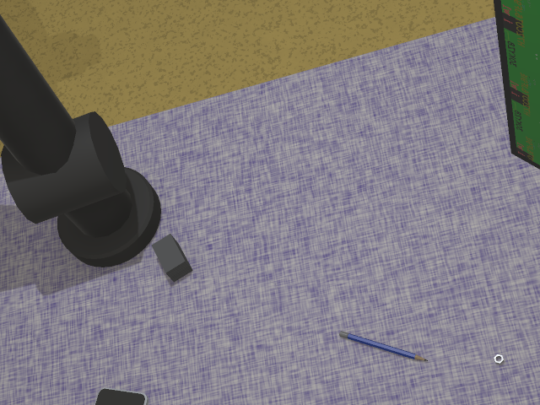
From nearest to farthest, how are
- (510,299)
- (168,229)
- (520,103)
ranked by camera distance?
(520,103)
(510,299)
(168,229)

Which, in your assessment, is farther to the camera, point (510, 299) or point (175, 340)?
point (175, 340)

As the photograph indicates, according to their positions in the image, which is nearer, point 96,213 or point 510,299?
point 510,299

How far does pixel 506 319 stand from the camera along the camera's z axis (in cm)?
110.2

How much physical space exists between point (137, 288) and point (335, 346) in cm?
28.8

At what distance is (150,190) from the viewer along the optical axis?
1.29 meters

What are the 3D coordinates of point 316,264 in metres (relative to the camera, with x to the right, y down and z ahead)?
(0.060, 0.079, 1.205)

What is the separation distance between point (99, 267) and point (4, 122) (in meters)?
0.29

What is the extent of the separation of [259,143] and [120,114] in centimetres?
139.2

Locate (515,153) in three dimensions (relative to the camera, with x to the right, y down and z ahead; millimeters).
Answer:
(276, -55, 1062)

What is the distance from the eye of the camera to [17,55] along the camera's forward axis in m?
1.04

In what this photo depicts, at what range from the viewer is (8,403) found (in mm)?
1233

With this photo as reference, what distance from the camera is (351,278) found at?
1182 millimetres

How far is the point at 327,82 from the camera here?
1339 mm

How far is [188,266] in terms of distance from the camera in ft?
4.07

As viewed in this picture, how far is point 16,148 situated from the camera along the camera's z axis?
111.3cm

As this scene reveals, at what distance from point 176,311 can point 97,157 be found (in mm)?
233
